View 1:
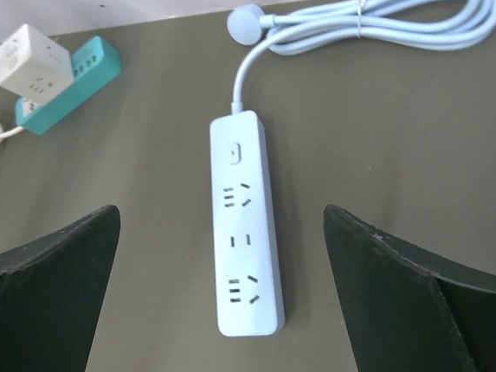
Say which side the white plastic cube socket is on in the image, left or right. left
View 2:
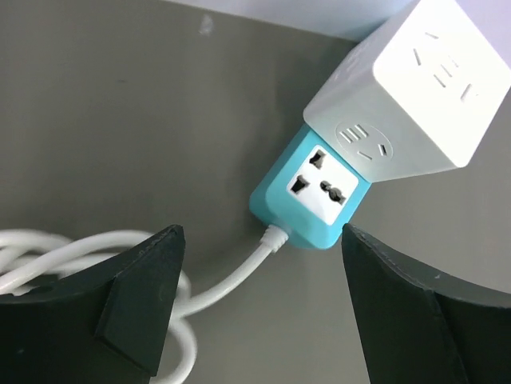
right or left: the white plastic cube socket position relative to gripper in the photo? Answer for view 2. right
